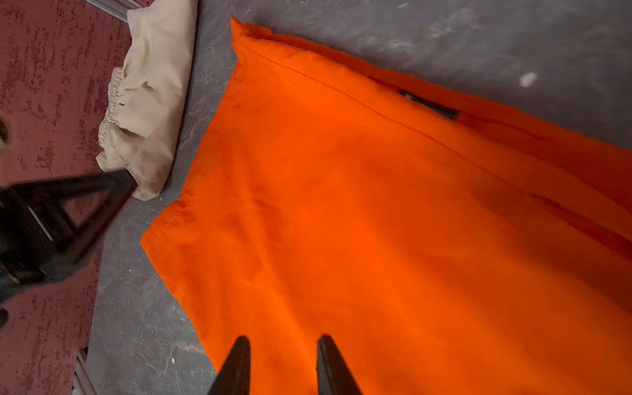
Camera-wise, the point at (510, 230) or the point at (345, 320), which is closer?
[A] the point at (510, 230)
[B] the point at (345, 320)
[A] the point at (510, 230)
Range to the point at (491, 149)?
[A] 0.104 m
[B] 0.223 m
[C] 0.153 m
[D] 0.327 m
[C] 0.153 m
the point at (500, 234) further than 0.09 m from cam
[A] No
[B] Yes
[B] Yes
